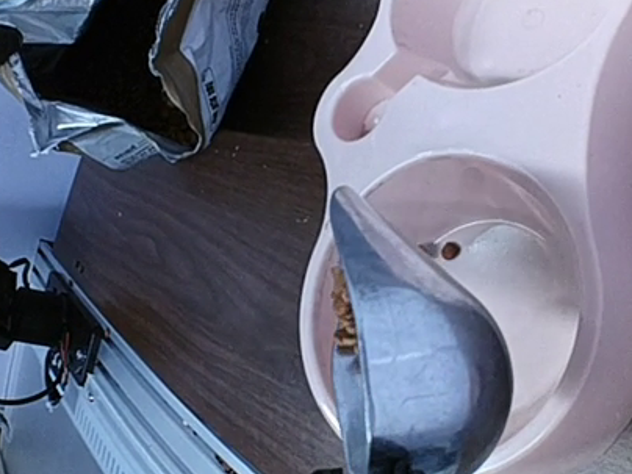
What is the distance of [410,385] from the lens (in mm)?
95

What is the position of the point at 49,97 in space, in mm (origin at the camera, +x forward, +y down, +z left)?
(312, -89, 177)

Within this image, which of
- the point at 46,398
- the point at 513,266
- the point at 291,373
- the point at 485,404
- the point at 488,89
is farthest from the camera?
the point at 46,398

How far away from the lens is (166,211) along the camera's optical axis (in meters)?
0.47

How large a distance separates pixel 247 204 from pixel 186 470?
204 millimetres

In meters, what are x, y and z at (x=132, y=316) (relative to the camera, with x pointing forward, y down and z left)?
(0.470, 0.074, 0.170)

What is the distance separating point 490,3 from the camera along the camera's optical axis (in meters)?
0.26

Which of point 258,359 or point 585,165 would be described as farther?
point 258,359

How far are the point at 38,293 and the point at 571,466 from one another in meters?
0.55

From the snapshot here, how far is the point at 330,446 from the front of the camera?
10.93 inches

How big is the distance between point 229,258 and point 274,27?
19.3 cm

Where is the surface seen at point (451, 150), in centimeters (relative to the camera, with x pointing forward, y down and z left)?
(20.5, -3.4, -5.4)

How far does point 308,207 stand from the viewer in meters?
0.33

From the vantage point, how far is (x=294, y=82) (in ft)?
1.23

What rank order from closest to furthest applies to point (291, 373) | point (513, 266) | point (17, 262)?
point (513, 266) < point (291, 373) < point (17, 262)

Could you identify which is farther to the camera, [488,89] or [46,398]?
[46,398]

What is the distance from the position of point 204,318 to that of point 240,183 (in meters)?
0.10

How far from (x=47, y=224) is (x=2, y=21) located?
529mm

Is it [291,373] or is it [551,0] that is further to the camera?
[291,373]

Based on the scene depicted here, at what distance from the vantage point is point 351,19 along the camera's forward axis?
34.9 cm

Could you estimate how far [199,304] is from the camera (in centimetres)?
39.6

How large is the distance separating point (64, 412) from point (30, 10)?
17.47 inches

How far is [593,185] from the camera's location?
164 mm
